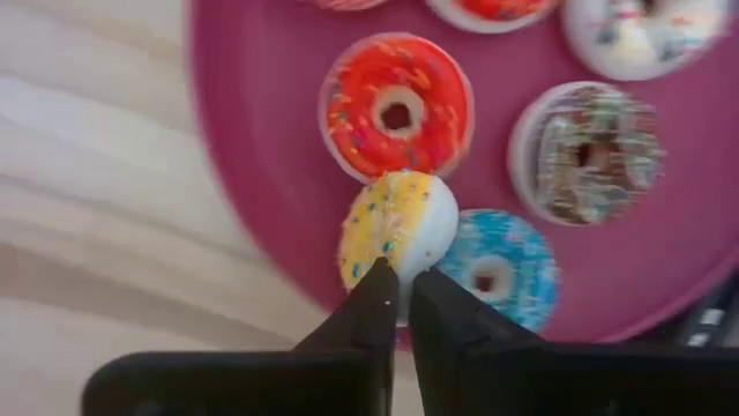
### For this image, is the yellow donut located at (387, 220) less than 19 cm away from the camera? Format: JSON
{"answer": true}

### For this image, is the point at (494, 257) less than 6 cm away from the camera? Format: JSON
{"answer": false}

### For this image, is the point at (423, 245) less than 7 cm away from the camera? Format: JSON
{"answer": false}

### For this image, is the point at (468, 173) less than 20 cm away from the camera? Format: JSON
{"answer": true}

### For this image, is the point at (204, 111) less than 20 cm away from the camera? Format: JSON
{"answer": true}

### For this image, is the point at (596, 333) less than 6 cm away from the camera? Format: JSON
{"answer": false}

